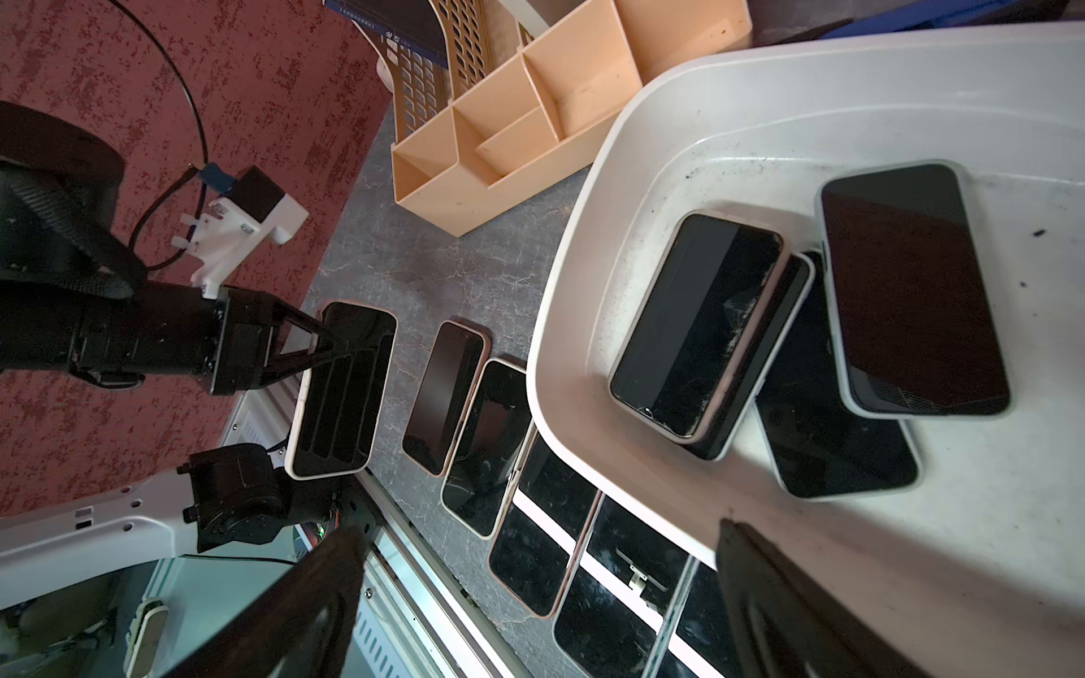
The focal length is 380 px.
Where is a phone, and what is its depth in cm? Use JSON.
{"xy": [910, 309], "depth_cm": 23.0}
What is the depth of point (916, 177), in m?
0.24
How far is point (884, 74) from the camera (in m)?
0.22
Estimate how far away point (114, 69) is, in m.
0.43
